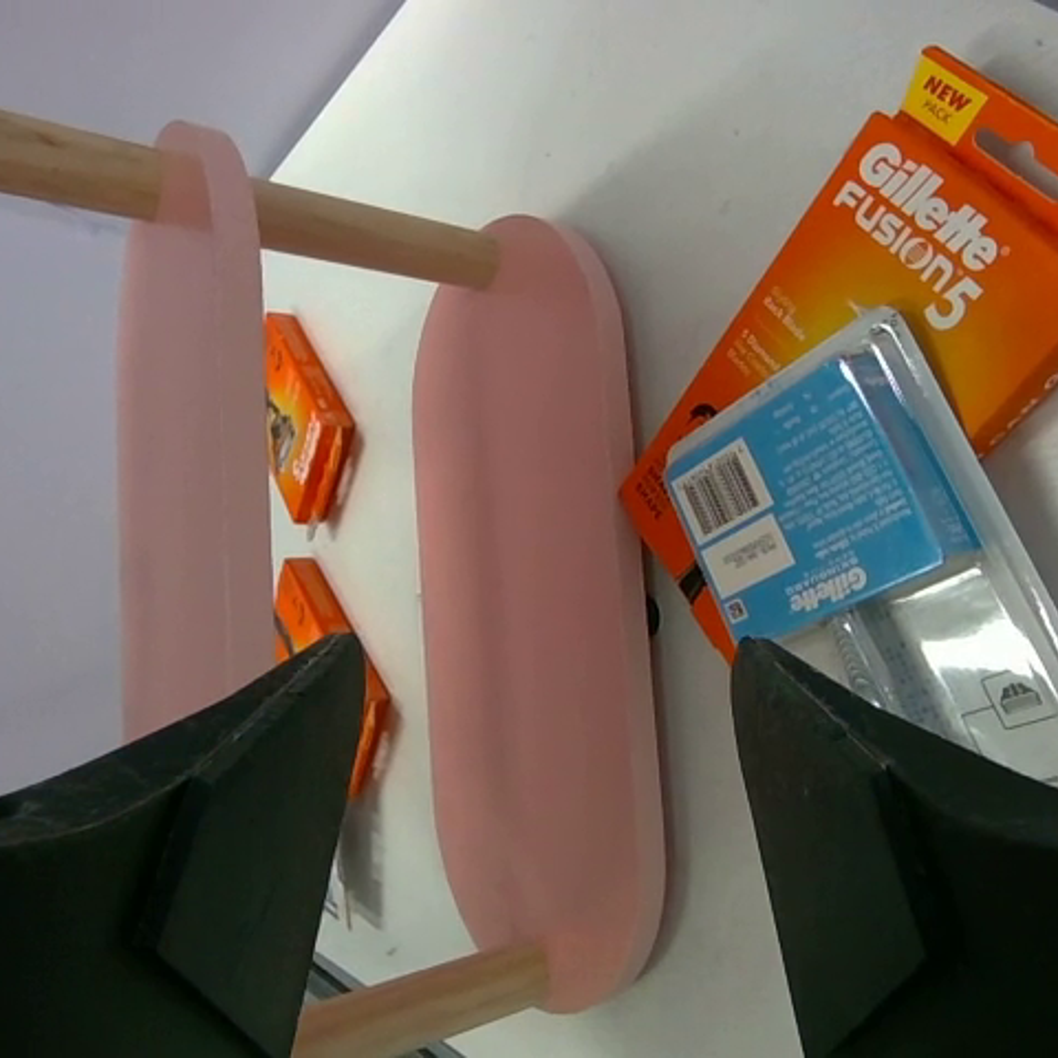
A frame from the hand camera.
**Question:** Looking at the picture, what's the actual width of the blue box at (814, 497)? No need to be exact.
**Answer:** around 8cm

**Question:** What's the distance from my viewpoint to the blue box at (814, 497)? No need to be exact.
**Answer:** around 27cm

